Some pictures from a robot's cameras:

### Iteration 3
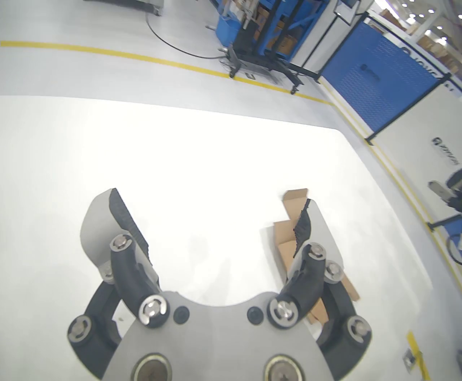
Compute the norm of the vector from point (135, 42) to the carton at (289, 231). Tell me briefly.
About 79.9 inches, straight-line.

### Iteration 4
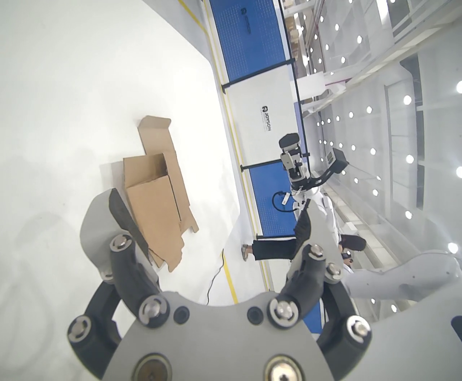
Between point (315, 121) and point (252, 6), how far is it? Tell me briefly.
Somewhere around 193.8 inches.
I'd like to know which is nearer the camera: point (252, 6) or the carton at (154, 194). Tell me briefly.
The carton at (154, 194), by the look of it.
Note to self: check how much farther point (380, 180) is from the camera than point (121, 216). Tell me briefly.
The gap is 191.9 inches.

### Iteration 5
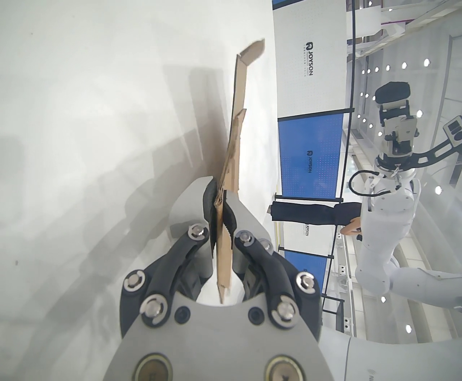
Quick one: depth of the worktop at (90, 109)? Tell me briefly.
It's 3.2 inches away.

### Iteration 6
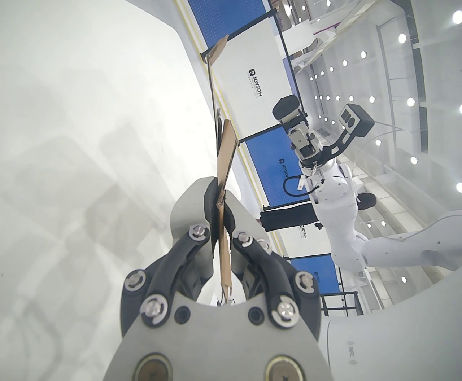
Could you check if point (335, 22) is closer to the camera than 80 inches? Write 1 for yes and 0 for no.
0
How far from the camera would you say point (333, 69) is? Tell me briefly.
Depth: 221.2 inches.

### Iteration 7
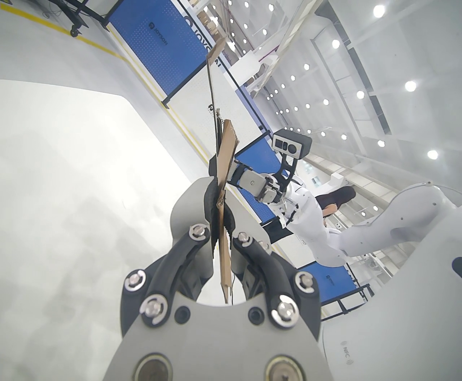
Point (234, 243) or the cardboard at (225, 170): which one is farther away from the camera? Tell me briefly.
It's the cardboard at (225, 170).
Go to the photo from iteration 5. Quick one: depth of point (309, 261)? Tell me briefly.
Roughly 144.2 inches from the viewpoint.

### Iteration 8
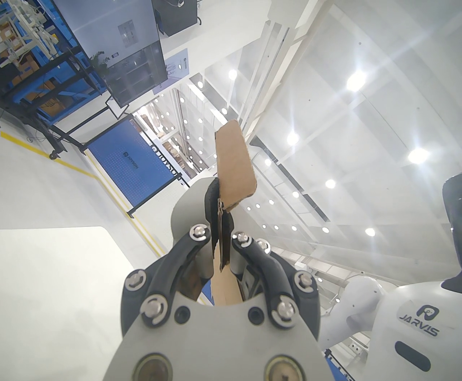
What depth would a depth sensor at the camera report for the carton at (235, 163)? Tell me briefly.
5.0 inches from the camera.
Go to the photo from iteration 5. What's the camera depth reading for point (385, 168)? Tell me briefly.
Roughly 13.7 inches.
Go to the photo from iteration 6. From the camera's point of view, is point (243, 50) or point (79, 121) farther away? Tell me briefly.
Point (243, 50) lies farther out.
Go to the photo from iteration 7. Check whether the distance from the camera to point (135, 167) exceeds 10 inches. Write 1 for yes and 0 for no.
1
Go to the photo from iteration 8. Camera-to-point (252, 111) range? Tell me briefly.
Maybe 192.4 inches.
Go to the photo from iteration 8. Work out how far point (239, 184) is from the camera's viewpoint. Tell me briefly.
Approximately 4.6 inches.
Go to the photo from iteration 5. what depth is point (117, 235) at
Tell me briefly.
3.9 inches from the camera.
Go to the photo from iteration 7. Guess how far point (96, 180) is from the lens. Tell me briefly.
Its depth is about 12.7 inches.
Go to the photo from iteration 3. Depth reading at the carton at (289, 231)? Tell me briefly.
It's 11.8 inches away.
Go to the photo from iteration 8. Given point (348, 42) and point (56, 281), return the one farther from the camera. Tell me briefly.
That would be point (348, 42).
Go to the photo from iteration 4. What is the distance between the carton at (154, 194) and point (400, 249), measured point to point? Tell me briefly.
Roughly 278.3 inches in a straight line.
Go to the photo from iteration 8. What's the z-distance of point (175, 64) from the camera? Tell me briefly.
Depth: 117.9 inches.
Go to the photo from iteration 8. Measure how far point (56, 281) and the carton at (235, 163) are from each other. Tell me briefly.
17.6 inches or so.
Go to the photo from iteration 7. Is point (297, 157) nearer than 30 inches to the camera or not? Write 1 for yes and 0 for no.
1
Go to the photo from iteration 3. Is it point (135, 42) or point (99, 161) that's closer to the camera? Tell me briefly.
Pretty sure it's point (99, 161).
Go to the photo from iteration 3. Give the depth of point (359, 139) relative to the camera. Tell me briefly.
Estimated at 96.0 inches.
